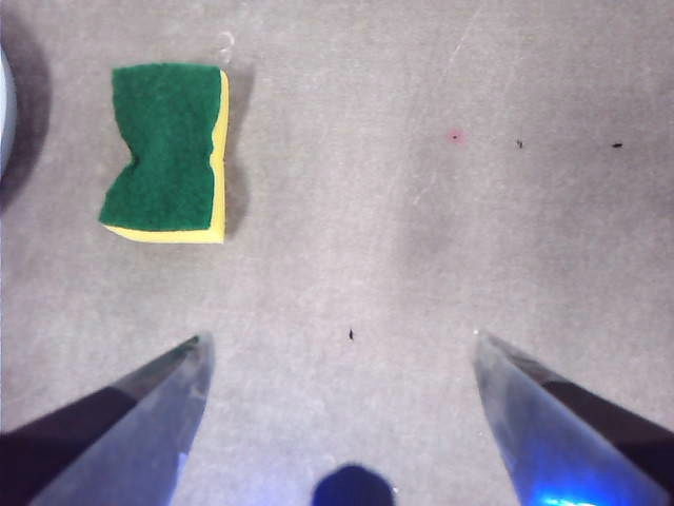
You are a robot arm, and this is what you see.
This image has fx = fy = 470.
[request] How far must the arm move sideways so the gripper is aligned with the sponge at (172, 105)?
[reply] Left by 4.0in
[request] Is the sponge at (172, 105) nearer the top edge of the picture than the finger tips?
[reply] Yes
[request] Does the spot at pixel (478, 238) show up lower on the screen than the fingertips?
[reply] No
